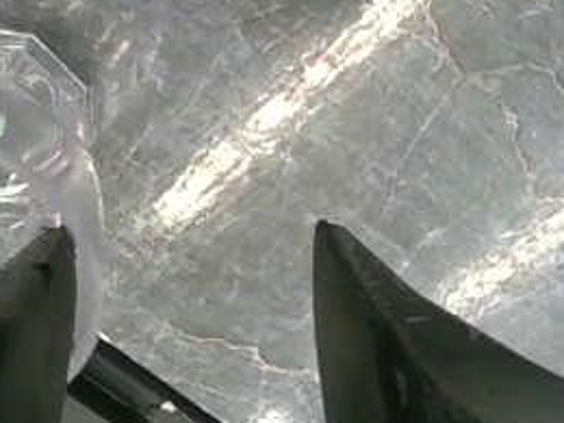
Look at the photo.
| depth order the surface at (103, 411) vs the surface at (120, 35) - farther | surface at (103, 411) |
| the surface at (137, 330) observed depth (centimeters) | 24.1 |
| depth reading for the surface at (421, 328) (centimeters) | 10.3 |
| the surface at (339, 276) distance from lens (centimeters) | 12.5 |
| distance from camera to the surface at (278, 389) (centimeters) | 25.4 |
